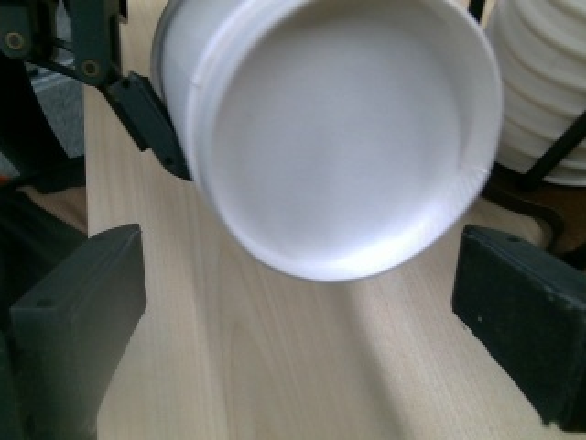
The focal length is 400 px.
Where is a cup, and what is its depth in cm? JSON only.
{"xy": [334, 138], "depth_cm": 8.3}
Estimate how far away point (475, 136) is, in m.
0.084
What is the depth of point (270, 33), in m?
0.068
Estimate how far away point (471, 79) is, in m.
0.078
